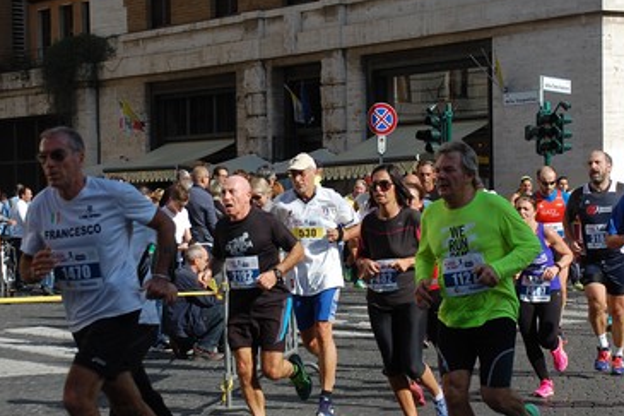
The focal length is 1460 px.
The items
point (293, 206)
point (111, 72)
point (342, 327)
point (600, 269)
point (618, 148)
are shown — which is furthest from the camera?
point (111, 72)

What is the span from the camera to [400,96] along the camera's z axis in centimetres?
3075

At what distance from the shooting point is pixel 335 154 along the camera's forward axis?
3070cm

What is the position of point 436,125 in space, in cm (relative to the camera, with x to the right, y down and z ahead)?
(222, -146, 2601)

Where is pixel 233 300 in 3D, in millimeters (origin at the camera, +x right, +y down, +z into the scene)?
(-530, 623, 9844)

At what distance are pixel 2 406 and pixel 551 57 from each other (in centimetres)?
1767

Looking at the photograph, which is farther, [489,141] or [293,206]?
[489,141]

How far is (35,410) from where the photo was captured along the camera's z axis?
11.3 m

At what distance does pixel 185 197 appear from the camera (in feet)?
51.9

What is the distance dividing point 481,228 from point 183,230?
27.6 ft

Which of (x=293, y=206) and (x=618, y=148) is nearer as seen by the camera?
(x=293, y=206)

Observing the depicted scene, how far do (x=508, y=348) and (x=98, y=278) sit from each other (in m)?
2.21

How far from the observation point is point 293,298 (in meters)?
10.9

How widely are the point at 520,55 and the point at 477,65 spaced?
1.29 meters

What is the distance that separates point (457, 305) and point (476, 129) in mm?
21222

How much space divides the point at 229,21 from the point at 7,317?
53.0 ft

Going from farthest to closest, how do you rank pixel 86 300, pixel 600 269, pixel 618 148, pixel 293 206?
pixel 618 148
pixel 600 269
pixel 293 206
pixel 86 300

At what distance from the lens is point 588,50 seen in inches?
1045

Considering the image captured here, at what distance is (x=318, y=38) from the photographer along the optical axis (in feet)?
105

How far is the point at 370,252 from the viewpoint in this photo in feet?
32.5

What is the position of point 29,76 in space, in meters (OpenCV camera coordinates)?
(-7.97, -3.72, 41.14)

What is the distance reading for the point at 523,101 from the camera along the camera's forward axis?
78.2ft

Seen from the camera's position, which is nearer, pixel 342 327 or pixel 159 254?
pixel 159 254
